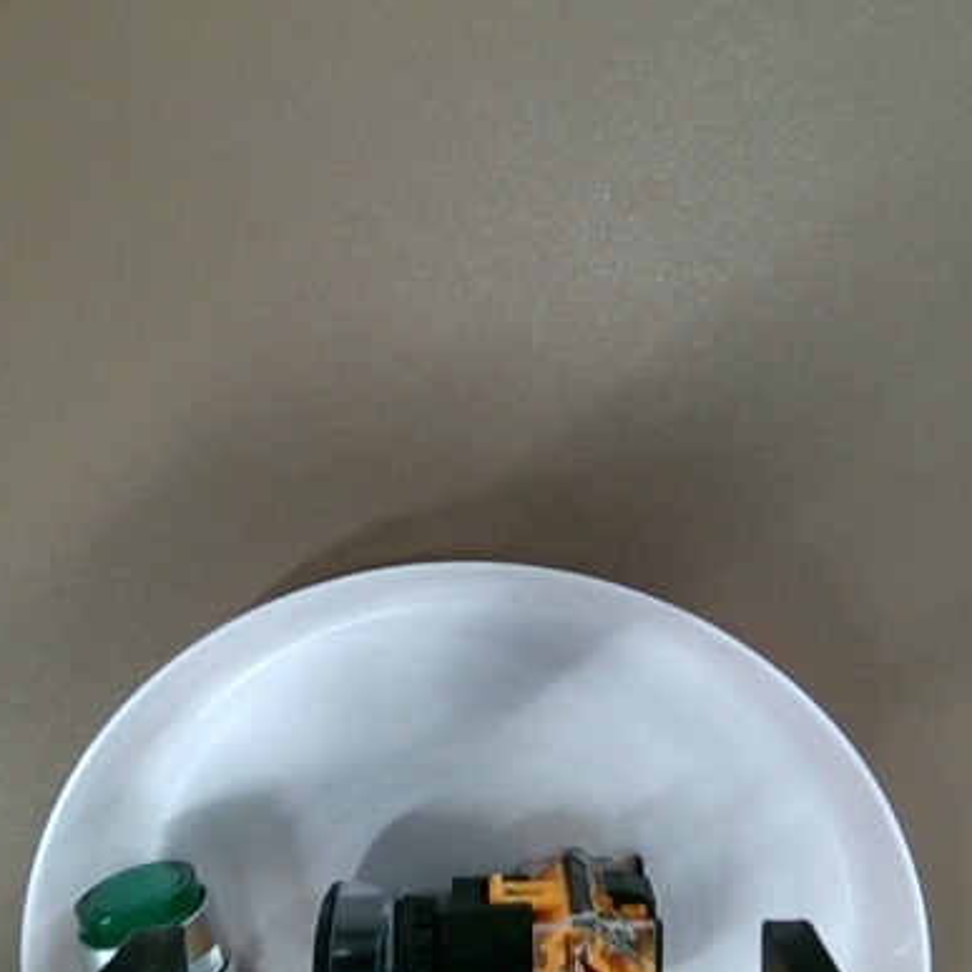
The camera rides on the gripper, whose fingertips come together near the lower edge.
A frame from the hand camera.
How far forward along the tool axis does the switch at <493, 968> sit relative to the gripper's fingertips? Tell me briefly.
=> Approx. 1.0 in.
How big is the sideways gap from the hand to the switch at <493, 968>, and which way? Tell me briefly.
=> Approximately 0.1 in to the right.
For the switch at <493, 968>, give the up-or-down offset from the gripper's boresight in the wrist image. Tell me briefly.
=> Looks like 0.7 in down.
